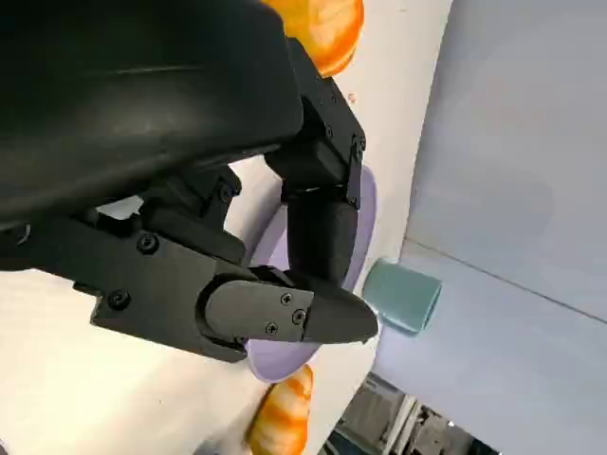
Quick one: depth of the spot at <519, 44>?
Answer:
Approximately 42.6 cm.
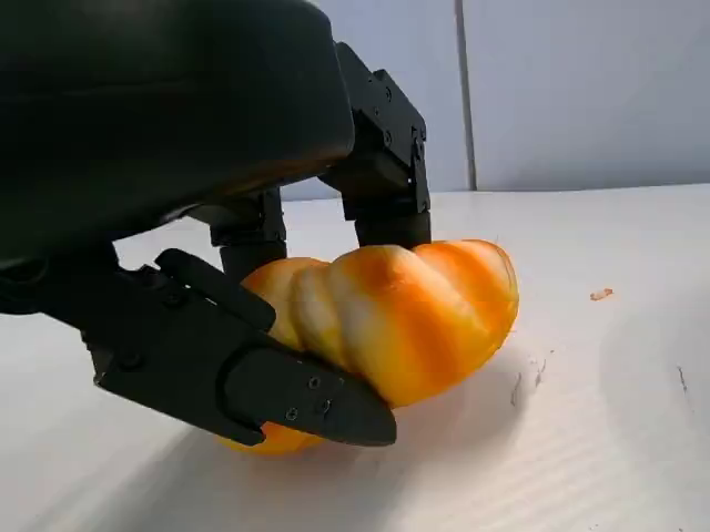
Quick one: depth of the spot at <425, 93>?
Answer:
Approximately 44.2 cm.
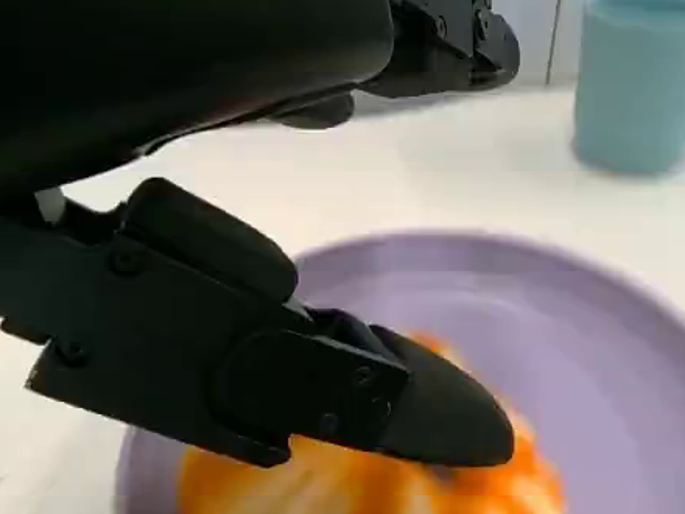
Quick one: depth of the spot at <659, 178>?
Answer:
Approximately 36.2 cm.
